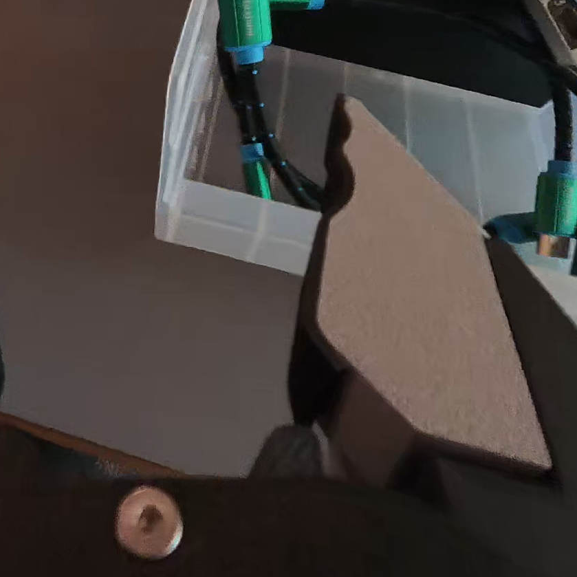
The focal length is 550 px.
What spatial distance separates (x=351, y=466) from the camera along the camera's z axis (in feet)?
0.27

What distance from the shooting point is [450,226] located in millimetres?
99

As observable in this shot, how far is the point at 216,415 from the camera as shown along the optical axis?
0.752ft

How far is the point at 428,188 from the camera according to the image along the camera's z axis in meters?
0.11

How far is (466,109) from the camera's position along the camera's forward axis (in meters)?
0.33

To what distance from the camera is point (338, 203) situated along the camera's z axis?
0.10 m

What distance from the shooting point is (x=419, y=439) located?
72mm

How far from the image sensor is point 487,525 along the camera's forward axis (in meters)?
0.07
